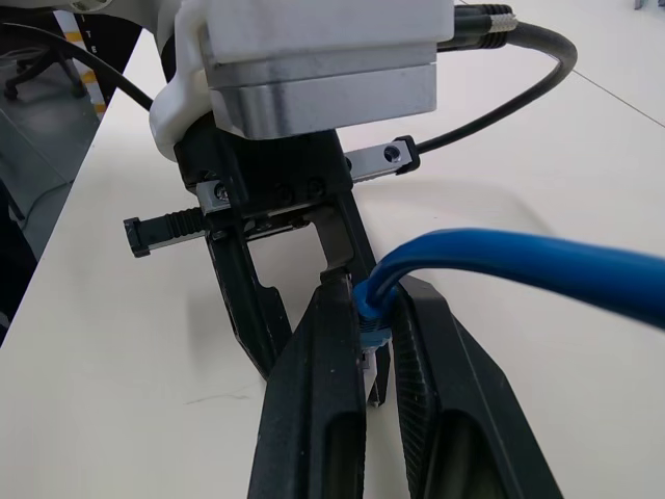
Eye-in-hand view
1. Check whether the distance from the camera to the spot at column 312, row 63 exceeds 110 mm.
no
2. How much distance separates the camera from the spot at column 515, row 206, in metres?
0.231 m
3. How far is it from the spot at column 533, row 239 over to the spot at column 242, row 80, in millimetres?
57 mm
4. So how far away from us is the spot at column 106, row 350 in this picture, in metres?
0.170 m
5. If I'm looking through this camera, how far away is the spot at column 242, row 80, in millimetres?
75 mm
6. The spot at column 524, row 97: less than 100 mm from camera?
no
